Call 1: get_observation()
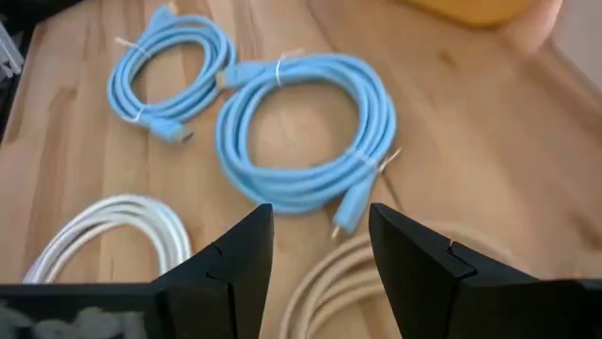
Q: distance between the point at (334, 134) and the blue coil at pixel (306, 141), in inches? A string stretched from the point at (334, 134) to the blue coil at pixel (306, 141) would measure 0.9 in.
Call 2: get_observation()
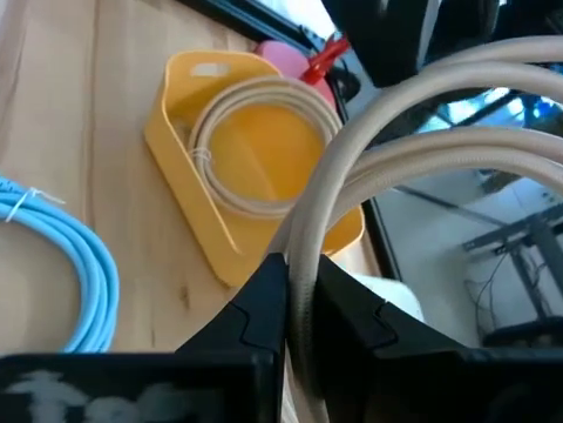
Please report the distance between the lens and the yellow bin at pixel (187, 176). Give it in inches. The estimated depth of the yellow bin at pixel (187, 176) from the camera is 11.7 in.
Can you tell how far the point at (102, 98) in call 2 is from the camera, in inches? The estimated depth of the point at (102, 98) in call 2 from the camera is 12.8 in.
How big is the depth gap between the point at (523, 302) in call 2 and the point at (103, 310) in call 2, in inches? The front-to-back separation from the point at (103, 310) in call 2 back to the point at (523, 302) in call 2 is 96.6 in.
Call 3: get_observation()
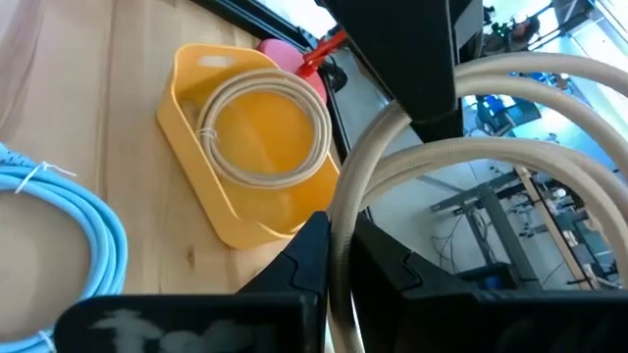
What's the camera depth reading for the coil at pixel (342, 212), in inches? Along the camera's viewing axis, the coil at pixel (342, 212) is 3.7 in out.
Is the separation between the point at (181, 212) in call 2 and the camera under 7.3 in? No
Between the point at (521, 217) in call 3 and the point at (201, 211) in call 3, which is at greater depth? Of the point at (521, 217) in call 3 and the point at (201, 211) in call 3, the one with the larger depth is the point at (521, 217) in call 3.
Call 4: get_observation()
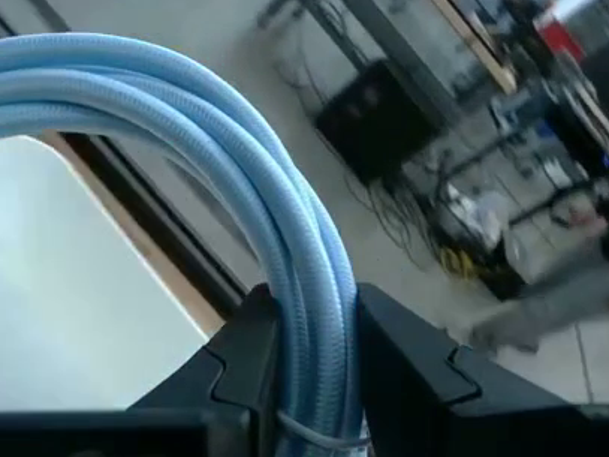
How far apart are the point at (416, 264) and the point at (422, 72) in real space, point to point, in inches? Straight-line distance, the point at (416, 264) to the point at (422, 72): 39.0 in.
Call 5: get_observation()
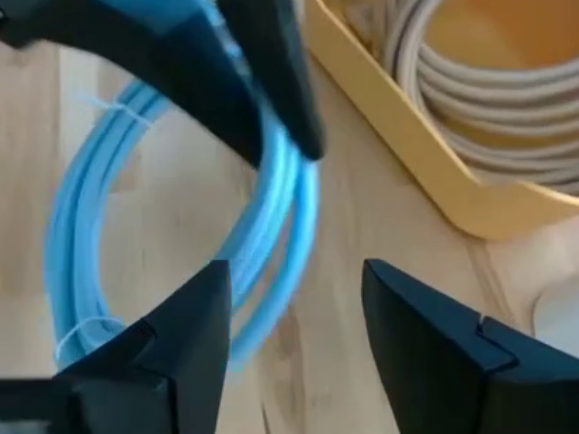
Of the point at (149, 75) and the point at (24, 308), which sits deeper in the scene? Between the point at (149, 75) and the point at (24, 308), the more distant from the lens is the point at (24, 308).
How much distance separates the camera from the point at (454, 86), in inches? Measured from the camera, the point at (454, 86) is 8.9 in away.
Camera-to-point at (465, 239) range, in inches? The depth at the point at (465, 239) is 9.8 in.
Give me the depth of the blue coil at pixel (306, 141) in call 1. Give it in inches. In camera coordinates, the blue coil at pixel (306, 141) in call 1 has a depth of 9.1 in.
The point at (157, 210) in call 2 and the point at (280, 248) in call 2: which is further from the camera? Between the point at (157, 210) in call 2 and the point at (280, 248) in call 2, the object deeper in the scene is the point at (157, 210) in call 2.
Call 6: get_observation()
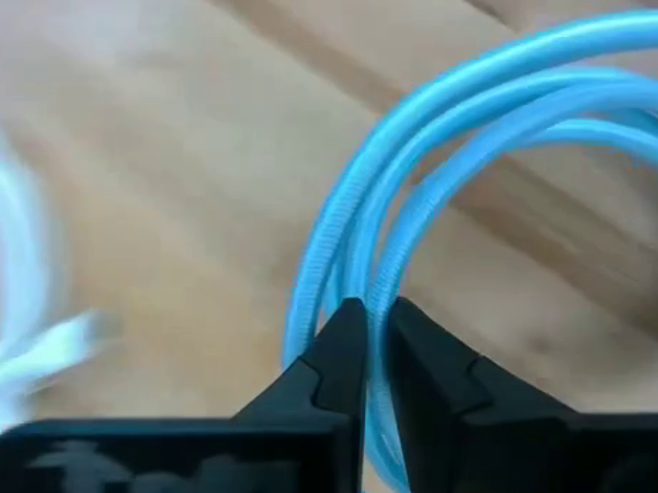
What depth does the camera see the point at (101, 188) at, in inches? The z-distance from the camera to the point at (101, 188) is 7.5 in.
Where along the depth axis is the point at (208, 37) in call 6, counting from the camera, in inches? The camera is separated from the point at (208, 37) in call 6 by 6.6 in.
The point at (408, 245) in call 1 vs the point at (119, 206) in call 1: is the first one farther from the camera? No
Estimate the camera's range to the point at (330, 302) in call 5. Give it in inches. In camera coordinates, the point at (330, 302) in call 5 has a depth of 8.9 in.
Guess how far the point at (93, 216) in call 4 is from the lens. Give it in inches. The depth at the point at (93, 216) in call 4 is 8.6 in.
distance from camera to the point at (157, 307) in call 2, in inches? Seen from the camera, the point at (157, 307) in call 2 lies at a depth of 10.9 in.
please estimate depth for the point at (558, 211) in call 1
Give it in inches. The distance between the lens and the point at (558, 211) in call 1 is 6.5 in.
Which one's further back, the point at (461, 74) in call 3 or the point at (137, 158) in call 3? Looking at the point at (461, 74) in call 3 and the point at (137, 158) in call 3, the one further back is the point at (137, 158) in call 3.
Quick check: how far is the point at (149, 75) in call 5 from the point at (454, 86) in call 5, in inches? As the crow flies, the point at (149, 75) in call 5 to the point at (454, 86) in call 5 is 6.4 in.
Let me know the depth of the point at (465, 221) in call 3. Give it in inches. The camera sees the point at (465, 221) in call 3 at a depth of 118.9 in.
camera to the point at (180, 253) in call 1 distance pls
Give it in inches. Along the camera's viewing axis, the point at (180, 253) in call 1 is 8.0 in out.
